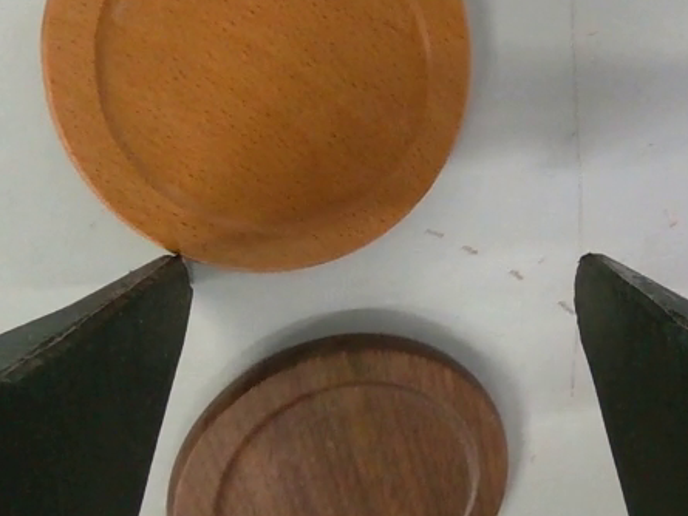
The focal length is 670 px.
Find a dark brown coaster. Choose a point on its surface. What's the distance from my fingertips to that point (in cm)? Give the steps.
Where the fingertips would meet: pixel (380, 265), depth ~ 14.9 cm
Dark brown coaster: pixel (340, 450), depth ~ 17.0 cm
Ahead = object depth - fingertip depth = 17.0 - 14.9 = 2.1 cm
Right of the fingertips ~ -1.0 cm
Down from the fingertips ~ 5.0 cm
Total distance = sqrt(ahead**2 + right**2 + down**2) = sqrt(2.1**2 + (-1.0)**2 + 5.0**2) = 5.5 cm
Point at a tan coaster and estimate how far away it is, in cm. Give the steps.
Position in the image: (254, 48)
Edge pixels: (42, 55), (469, 55)
Size in the image = 469 - 42 = 427 px
Actual size ~ 8.9 cm
Distance from the camera = focal length * actual size / size in the image = 670 * 8.9 / 427 = 14.0 cm
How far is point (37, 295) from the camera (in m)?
0.146
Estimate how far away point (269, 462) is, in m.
0.166
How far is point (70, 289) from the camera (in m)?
0.147
